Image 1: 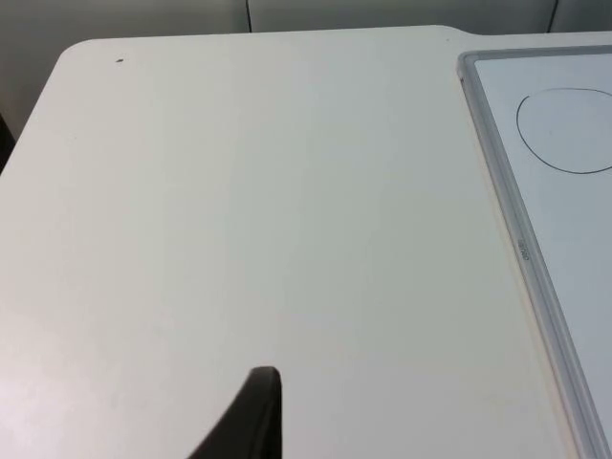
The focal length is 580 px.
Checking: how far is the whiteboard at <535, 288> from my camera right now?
46.8 centimeters
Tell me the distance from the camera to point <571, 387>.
41.2 centimeters
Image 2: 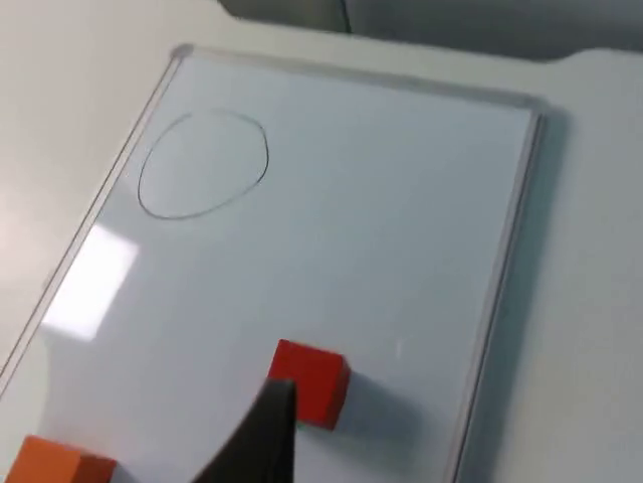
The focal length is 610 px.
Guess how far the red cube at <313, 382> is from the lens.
42.7 centimeters
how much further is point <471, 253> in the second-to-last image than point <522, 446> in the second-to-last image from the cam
10.8 centimeters
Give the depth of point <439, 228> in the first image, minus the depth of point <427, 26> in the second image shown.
-17.2 centimeters
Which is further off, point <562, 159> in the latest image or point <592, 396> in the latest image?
Point <562, 159> in the latest image
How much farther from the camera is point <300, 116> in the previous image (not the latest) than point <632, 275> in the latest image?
15.0 centimeters
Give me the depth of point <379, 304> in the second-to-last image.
46.7 centimeters
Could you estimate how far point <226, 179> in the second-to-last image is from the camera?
57.1 centimeters
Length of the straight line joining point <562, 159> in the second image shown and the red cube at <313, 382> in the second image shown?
30.0 centimeters
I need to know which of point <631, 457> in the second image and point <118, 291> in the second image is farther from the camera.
Point <118, 291> in the second image
